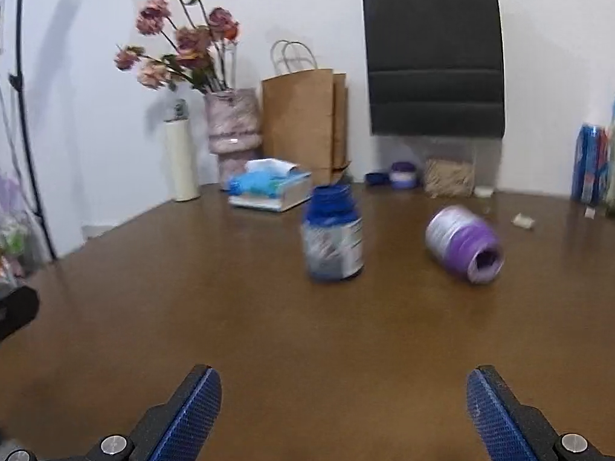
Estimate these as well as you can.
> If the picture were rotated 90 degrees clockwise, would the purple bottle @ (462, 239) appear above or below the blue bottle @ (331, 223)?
Below
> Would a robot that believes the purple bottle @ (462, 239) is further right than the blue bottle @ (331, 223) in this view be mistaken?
No
